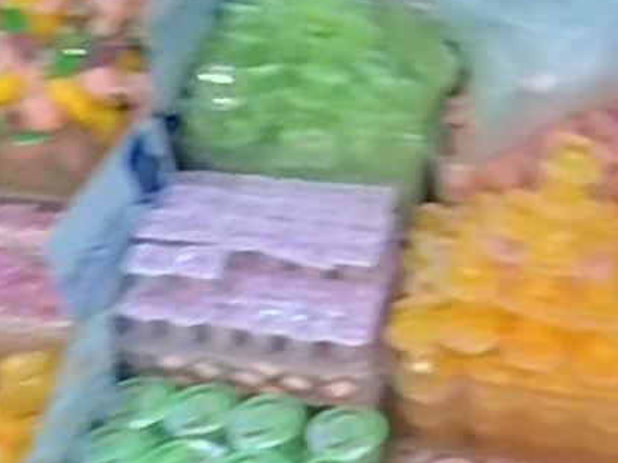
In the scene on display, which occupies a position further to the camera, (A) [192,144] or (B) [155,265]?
(A) [192,144]

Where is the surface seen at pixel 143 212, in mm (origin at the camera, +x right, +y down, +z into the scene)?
(-181, -21, 1058)

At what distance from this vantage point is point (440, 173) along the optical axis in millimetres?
1098

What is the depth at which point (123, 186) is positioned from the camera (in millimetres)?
1034

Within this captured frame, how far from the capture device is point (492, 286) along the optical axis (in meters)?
0.933

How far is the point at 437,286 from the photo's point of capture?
96.6 centimetres

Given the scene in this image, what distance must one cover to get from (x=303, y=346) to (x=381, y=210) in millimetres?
186

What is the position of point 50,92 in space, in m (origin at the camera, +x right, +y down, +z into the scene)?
(-0.306, -0.165, 1.139)

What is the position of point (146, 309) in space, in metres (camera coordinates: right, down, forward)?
(-0.168, 0.080, 1.003)

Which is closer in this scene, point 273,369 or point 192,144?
point 273,369

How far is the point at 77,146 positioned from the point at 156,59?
16.9cm

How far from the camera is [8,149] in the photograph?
120.6 cm

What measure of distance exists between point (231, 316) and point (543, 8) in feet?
1.503

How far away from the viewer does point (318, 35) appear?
114.2 cm

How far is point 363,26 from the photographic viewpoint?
114.2 cm

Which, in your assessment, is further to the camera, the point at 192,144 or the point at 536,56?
the point at 192,144

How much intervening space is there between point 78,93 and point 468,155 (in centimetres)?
46.9

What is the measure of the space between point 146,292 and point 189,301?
4.8 cm

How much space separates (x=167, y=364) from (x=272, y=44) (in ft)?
1.277

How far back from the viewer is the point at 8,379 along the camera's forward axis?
97.7 centimetres

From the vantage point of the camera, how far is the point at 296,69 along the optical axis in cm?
108.7
